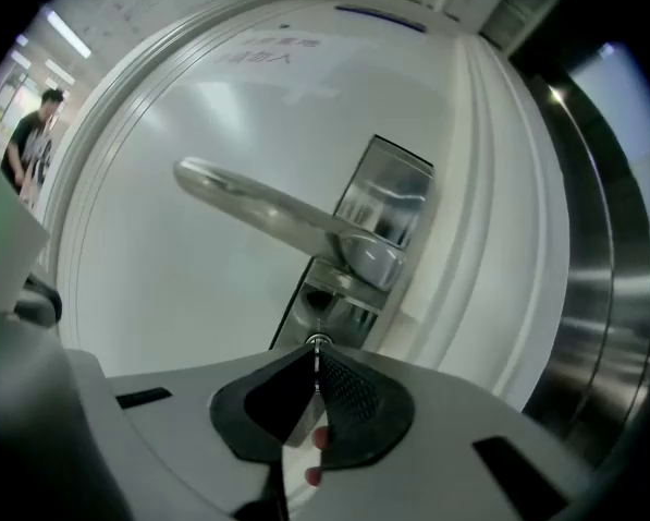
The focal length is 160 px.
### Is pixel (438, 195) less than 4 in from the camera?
no

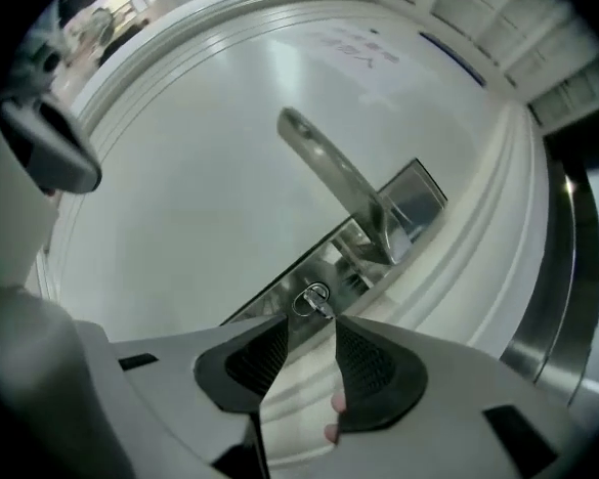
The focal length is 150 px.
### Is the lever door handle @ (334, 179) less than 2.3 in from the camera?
no

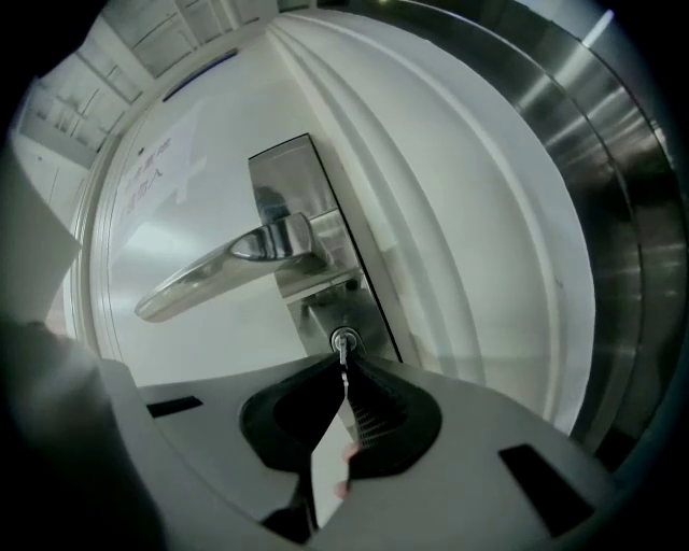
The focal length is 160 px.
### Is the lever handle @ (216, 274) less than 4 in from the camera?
yes

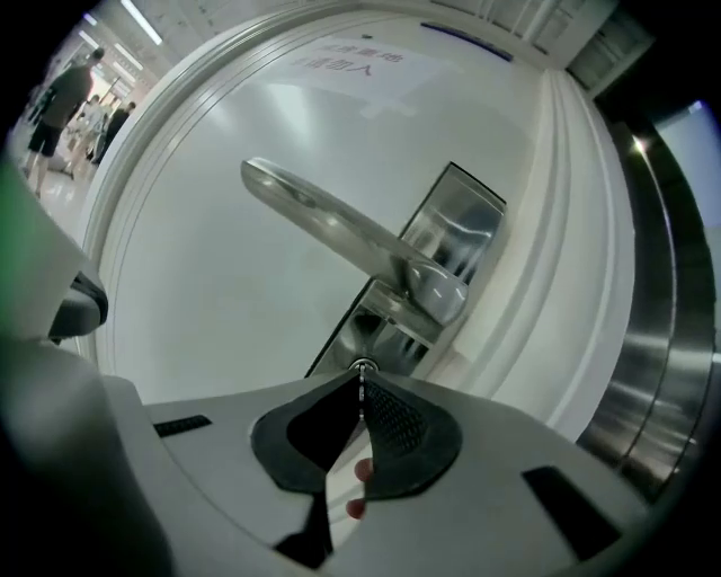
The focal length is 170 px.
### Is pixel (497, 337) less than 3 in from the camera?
no

